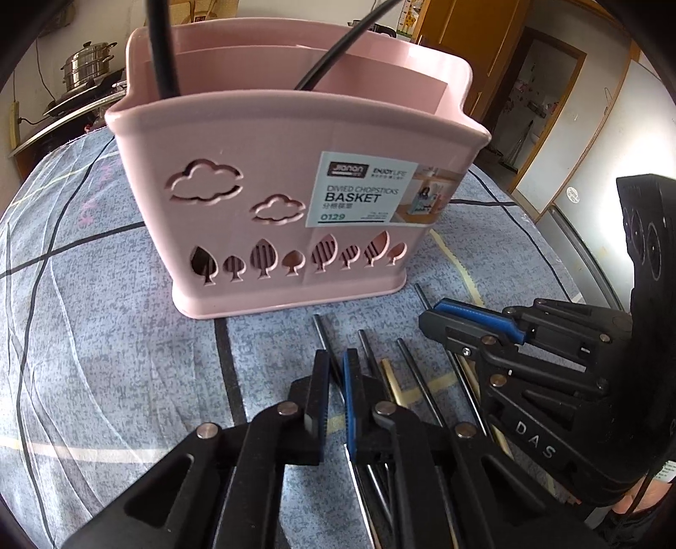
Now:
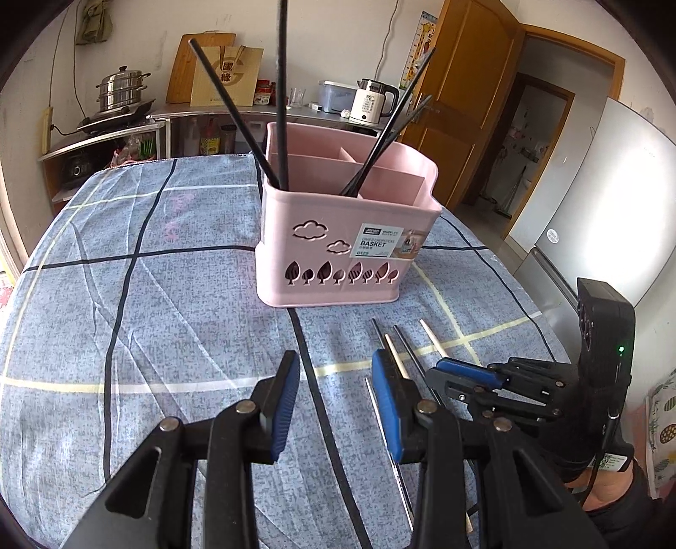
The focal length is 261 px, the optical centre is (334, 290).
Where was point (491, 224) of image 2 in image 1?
[496, 176]
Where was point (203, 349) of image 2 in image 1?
[94, 402]
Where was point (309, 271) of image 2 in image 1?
[232, 259]
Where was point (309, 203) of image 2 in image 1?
[182, 121]
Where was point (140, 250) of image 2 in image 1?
[53, 247]
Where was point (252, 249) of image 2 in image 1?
hidden
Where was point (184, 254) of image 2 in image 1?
[92, 244]
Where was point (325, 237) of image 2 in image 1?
[243, 193]
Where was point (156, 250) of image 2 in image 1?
[67, 243]
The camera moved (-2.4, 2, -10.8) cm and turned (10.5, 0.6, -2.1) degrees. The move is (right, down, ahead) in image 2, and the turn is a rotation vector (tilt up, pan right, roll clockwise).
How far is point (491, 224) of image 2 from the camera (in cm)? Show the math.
Same point in image 1: (496, 176)
Lens distortion: too large to triangulate
Depth ≈ 269.4 cm
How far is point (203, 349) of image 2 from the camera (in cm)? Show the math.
Same point in image 1: (94, 402)
Lens distortion: too large to triangulate
Depth ≈ 17.6 cm
